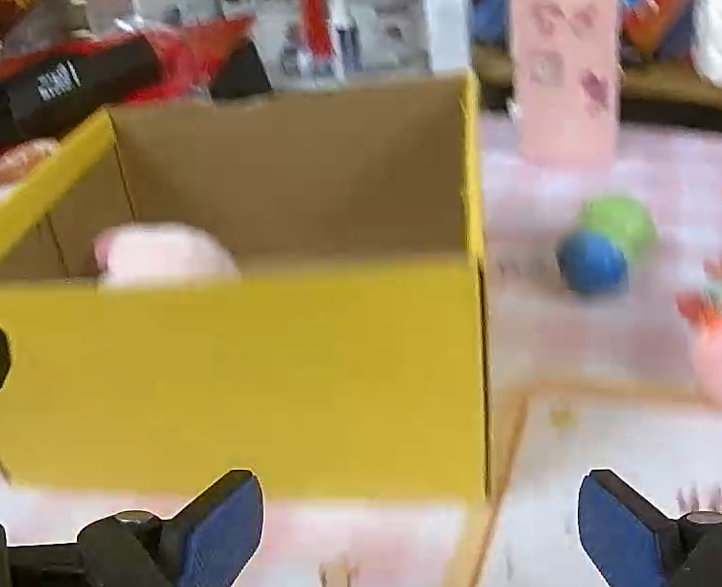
Locate the pink checked tablecloth and estimate the distance from the camera (inches).
(346, 568), 11 inches

Find the pink printed cup. Give the pixel, then the depth in inches.
(562, 58), 20 inches

What distance is point (435, 344) from the camera at in inches? Tell me briefly.
Maybe 10 inches.

Give a pixel on the green ball, and its distance along the optical axis in inches.
(620, 221), 16 inches

What's the distance to point (420, 61) from the camera position in inches? Tell me briefly.
32 inches, roughly.

Please tell me the depth of the blue ball as seen from the camera. I need it in inches. Tell me briefly.
The camera is 15 inches from the blue ball.

